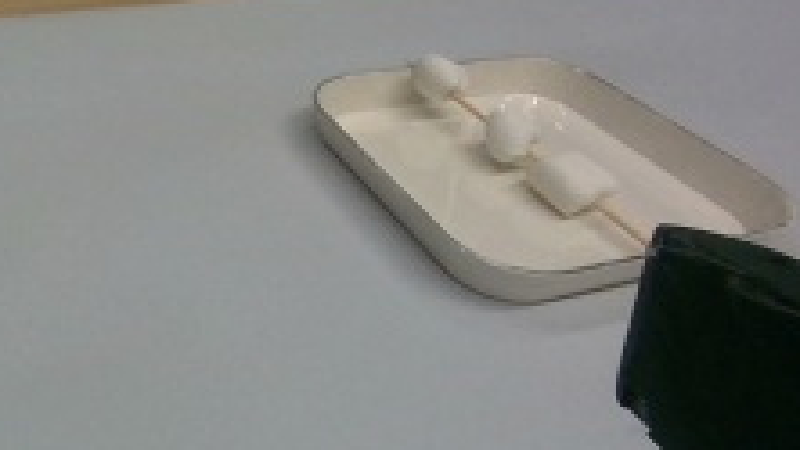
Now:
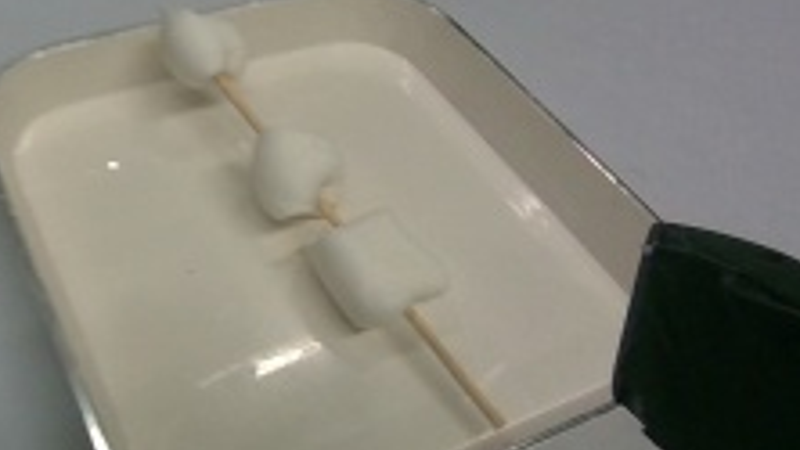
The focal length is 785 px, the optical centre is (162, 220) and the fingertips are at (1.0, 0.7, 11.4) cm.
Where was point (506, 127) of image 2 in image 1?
[642, 131]
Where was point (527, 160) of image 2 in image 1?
[659, 148]
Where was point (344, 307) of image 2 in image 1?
[555, 204]
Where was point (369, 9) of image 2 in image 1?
[536, 72]
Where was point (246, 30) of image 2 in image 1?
[463, 74]
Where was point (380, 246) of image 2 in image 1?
[577, 164]
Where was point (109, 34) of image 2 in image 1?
[383, 71]
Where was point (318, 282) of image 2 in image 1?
[536, 194]
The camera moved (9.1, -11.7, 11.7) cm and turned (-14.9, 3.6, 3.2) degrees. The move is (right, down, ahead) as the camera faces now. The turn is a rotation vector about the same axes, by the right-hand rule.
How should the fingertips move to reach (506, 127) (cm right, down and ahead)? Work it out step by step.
In image 1: (642, 131)
Lens distortion: small
With the camera's turn undone = (642, 131) rotated by (14.9, -3.6, -3.2) degrees = (595, -107)
Shift in y = -107 - 127 = -234 px
Pixels from centre = -107 - 220 = -327 px
Depth = (focal length * move down - pixels from centre * move ahead) / shift = (785 * (-11.7) - (-327) * 11.7) / (-234) = (-9184.5 - (-3825.9)) / (-234) = -5358.6 / (-234) = 22.9 cm
Right of the camera = (x - centre x) * depth / focal length = (506 - 162) * 22.9 / 785 = 10.0 cm
Down from the camera = (y - centre y) * depth / focal length = (127 - 220) * 22.9 / 785 = -2.7 cm
From the fingertips = (right, down, depth) - fingertips = (10.0, -2.7, 22.9) - (1.0, 0.7, 11.4) = (9.0, -3.4, 11.5) cm
Between the fingers? no
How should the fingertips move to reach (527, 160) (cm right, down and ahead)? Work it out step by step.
In image 1: (659, 148)
Lens distortion: small
With the camera's turn undone = (659, 148) rotated by (14.9, -3.6, -3.2) degrees = (611, -89)
Shift in y = -89 - 160 = -249 px
Pixels from centre = -89 - 220 = -309 px
Depth = (focal length * move down - pixels from centre * move ahead) / shift = (785 * (-11.7) - (-309) * 11.7) / (-249) = (-9184.5 - (-3615.3)) / (-249) = -5569.2 / (-249) = 22.4 cm
Right of the camera = (x - centre x) * depth / focal length = (527 - 162) * 22.4 / 785 = 10.4 cm
Down from the camera = (y - centre y) * depth / focal length = (160 - 220) * 22.4 / 785 = -1.7 cm
From the fingertips = (right, down, depth) - fingertips = (10.4, -1.7, 22.4) - (1.0, 0.7, 11.4) = (9.4, -2.4, 11.0) cm
Between the fingers? no
